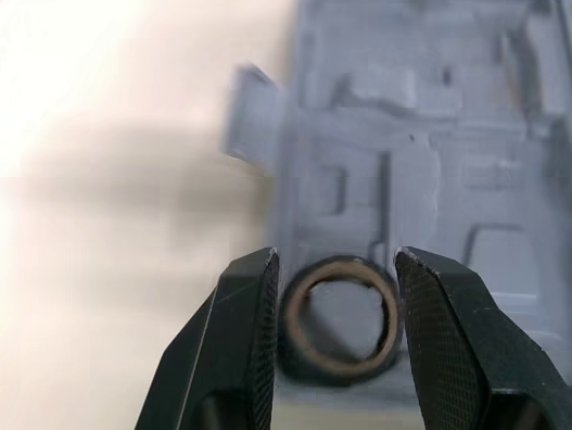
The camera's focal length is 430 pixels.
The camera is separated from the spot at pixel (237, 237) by 17.0 cm.
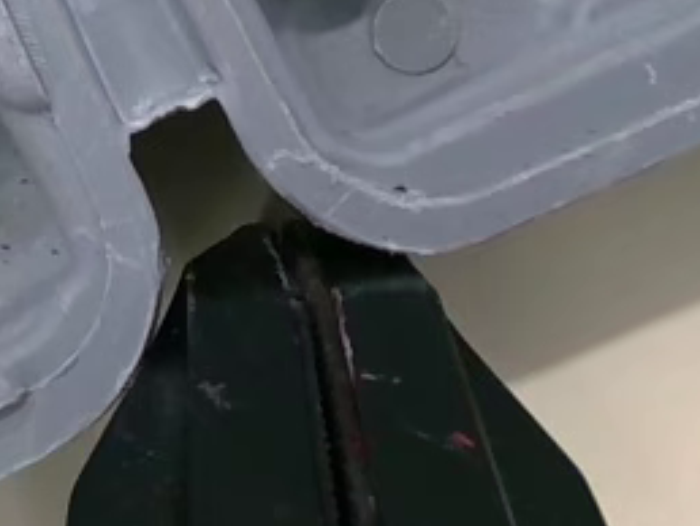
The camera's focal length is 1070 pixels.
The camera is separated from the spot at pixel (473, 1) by 9.8 cm.
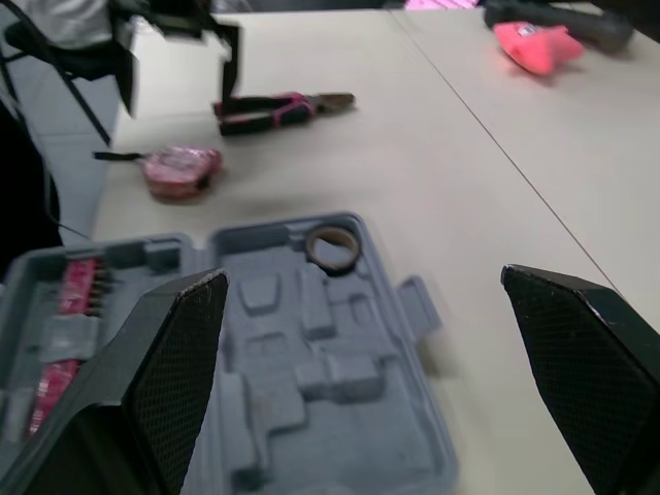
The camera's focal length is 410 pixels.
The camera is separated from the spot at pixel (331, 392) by 23.6 cm.
